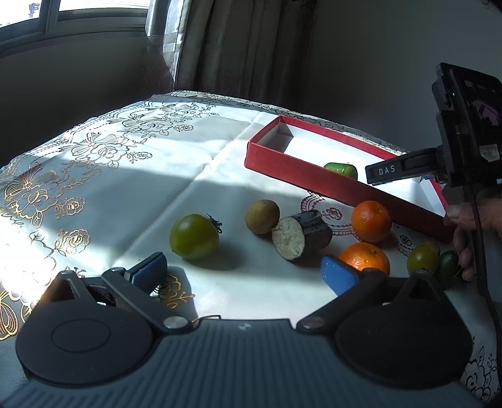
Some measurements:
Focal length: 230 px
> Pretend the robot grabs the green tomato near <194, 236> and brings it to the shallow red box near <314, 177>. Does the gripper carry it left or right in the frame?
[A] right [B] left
A
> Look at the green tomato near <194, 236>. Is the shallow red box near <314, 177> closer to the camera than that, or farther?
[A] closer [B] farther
B
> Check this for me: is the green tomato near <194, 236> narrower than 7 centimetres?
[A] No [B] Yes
B
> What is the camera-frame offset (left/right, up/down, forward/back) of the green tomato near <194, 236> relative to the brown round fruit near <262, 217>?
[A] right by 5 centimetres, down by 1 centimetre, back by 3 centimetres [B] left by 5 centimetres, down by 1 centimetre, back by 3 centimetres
B
